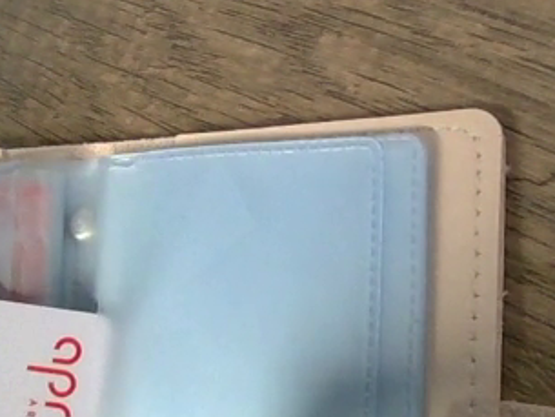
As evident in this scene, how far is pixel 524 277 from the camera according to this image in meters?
0.099

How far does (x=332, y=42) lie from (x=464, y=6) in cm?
2.3

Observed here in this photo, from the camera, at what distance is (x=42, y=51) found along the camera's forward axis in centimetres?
15.7

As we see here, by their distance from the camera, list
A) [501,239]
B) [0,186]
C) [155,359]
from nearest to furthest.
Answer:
[501,239] < [155,359] < [0,186]

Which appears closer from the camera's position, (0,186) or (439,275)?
(439,275)

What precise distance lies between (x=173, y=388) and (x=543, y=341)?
59 millimetres

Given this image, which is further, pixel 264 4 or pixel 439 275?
pixel 264 4

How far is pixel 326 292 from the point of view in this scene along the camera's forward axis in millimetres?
106

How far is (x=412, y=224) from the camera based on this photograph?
0.103 m

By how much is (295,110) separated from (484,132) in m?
0.034

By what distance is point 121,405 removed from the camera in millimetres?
122

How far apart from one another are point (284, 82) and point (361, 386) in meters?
0.054

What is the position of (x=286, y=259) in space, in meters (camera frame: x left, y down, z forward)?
(-0.002, 0.008, 0.111)

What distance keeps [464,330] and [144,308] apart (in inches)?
2.14

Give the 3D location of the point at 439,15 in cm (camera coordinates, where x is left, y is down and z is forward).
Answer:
(-2.6, -3.1, 11.2)

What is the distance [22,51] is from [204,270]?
0.076 m

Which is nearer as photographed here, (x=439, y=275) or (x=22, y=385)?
(x=439, y=275)

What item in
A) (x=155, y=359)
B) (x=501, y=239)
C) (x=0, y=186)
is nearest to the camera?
(x=501, y=239)

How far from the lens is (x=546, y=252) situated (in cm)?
9.8

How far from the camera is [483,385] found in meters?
0.098

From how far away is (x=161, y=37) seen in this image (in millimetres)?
141

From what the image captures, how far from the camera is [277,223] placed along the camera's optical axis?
4.42 inches

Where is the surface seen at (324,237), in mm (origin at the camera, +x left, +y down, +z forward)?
(-7, 4, 108)
